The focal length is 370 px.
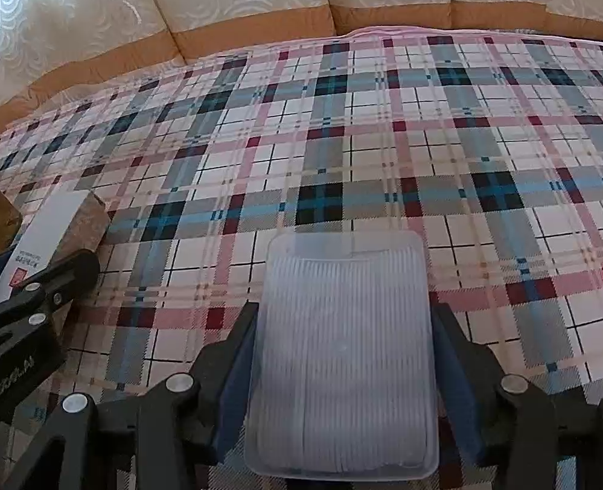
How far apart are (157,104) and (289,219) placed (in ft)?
0.584

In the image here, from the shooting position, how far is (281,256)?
0.407ft

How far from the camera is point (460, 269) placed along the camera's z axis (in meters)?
0.136

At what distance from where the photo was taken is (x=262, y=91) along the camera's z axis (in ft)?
0.798

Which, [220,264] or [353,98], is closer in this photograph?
[220,264]

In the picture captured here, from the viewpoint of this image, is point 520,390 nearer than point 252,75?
Yes

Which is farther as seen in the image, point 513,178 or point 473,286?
point 513,178

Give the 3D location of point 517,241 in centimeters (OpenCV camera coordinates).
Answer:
(9.0, 0.0, 13.7)

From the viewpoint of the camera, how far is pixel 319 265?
120 mm

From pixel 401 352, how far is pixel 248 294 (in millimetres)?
70

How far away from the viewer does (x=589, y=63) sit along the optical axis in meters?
0.204

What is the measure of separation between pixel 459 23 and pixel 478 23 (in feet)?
0.056

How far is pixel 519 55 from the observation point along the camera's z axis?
22.1cm

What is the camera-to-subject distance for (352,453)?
88 mm

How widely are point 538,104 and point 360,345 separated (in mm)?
192

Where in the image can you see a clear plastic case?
[343, 354]

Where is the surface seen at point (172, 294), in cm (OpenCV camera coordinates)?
(-5.7, 2.2, 15.7)

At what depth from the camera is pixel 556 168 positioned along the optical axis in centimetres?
15.3
